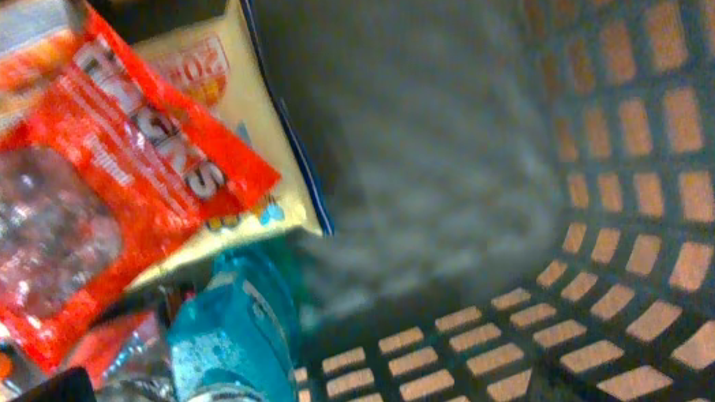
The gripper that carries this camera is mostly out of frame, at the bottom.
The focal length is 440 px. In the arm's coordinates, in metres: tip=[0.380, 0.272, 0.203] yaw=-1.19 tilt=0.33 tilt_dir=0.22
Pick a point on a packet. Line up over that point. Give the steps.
Packet: at (92, 187)
Spot straight below the gripper: (296, 250)
Gap right in the image ~ -0.096 m
Gap up in the image ~ 0.040 m
Image right, in the arm's axes = (cos(yaw), sin(yaw)) = (cos(-1.19), sin(-1.19)) = (0.372, -0.928)
Image up, in the arm's axes = (-sin(yaw), cos(yaw)) = (0.928, 0.372)
Move = gap right * image right + gap up * image up = -0.096 * (0.372, -0.928) + 0.040 * (0.928, 0.372) = (0.001, 0.104) m
Target = tip + move = (0.380, 0.272) + (0.001, 0.104) = (0.381, 0.376) m
Length of the move = sqrt(0.001**2 + 0.104**2) = 0.104 m
Lined up before moving (within 0.02 m)? 0.104 >= 0.02, so no
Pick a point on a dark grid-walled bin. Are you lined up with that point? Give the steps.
Dark grid-walled bin: at (629, 310)
Spot straight below the gripper: (296, 250)
Gap right in the image ~ 0.153 m
Gap up in the image ~ -0.014 m
Image right, in the arm's axes = (cos(yaw), sin(yaw)) = (cos(-1.19), sin(-1.19)) = (0.372, -0.928)
Image up, in the arm's axes = (-sin(yaw), cos(yaw)) = (0.928, 0.372)
Move = gap right * image right + gap up * image up = 0.153 * (0.372, -0.928) + (-0.014) * (0.928, 0.372) = (0.044, -0.147) m
Target = tip + move = (0.380, 0.272) + (0.044, -0.147) = (0.424, 0.125) m
Length of the move = sqrt(0.044**2 + (-0.147)**2) = 0.153 m
Lined up (within 0.02 m)? 0.153 >= 0.02, so no
